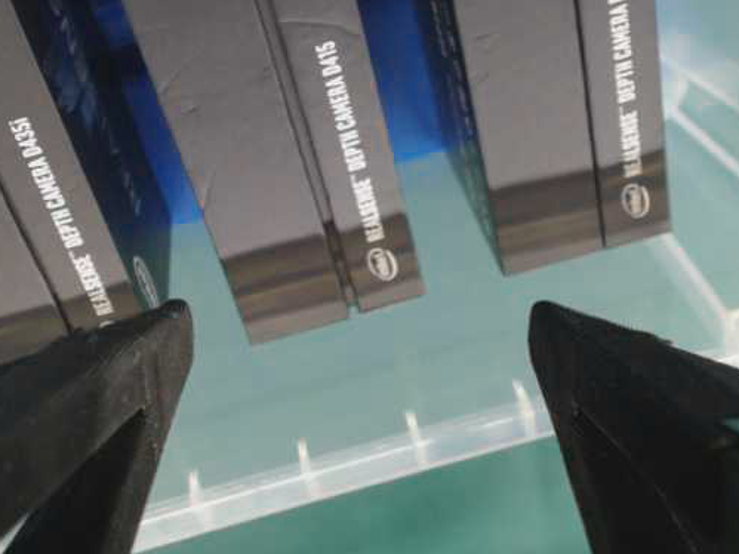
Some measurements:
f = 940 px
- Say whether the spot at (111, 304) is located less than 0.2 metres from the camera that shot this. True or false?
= false
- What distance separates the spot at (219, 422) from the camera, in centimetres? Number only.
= 27.6
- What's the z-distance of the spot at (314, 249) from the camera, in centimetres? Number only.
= 26.9
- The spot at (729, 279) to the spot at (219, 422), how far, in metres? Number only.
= 0.155
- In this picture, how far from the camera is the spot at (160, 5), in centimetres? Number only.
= 22.7
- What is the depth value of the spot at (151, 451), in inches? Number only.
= 5.7
